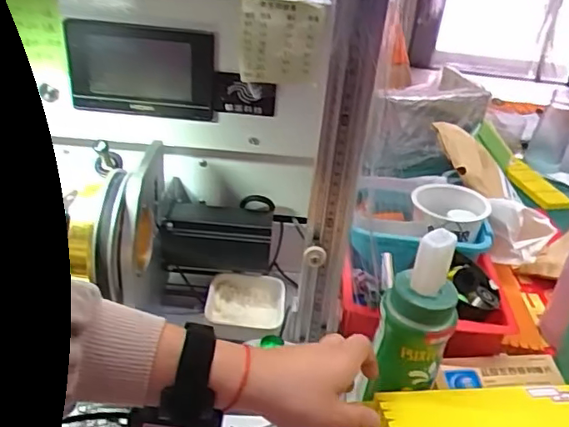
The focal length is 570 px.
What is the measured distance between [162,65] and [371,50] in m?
0.210

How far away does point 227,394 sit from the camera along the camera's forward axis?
37.8 centimetres

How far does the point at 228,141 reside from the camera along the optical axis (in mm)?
578

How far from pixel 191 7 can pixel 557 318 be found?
520 millimetres

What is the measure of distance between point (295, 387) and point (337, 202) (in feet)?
0.600

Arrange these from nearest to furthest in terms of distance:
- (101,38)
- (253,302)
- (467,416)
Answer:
1. (467,416)
2. (101,38)
3. (253,302)

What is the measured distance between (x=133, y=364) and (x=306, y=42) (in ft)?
1.069

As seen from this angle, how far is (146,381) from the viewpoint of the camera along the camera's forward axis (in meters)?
0.370

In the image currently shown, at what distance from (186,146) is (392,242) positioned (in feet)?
0.843

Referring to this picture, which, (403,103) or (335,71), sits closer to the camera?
(335,71)

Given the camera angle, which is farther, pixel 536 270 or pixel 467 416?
pixel 536 270

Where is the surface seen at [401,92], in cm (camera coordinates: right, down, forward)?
(20.7, -21.3, 100.3)

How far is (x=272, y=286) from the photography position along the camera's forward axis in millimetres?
640

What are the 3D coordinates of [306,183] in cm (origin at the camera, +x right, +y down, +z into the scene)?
(2.5, -3.5, 64.3)

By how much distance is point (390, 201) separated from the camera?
771mm

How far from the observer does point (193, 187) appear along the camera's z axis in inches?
25.44

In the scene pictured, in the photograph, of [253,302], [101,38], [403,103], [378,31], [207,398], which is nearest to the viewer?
[207,398]

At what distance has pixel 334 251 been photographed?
1.764 ft

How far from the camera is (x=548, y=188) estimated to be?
1004 mm

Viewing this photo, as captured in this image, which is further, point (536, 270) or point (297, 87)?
point (536, 270)

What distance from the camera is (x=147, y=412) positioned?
0.411 meters

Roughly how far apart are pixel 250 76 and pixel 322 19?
0.085 m

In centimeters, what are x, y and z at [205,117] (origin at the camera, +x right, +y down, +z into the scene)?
(-7.9, -9.6, 56.4)
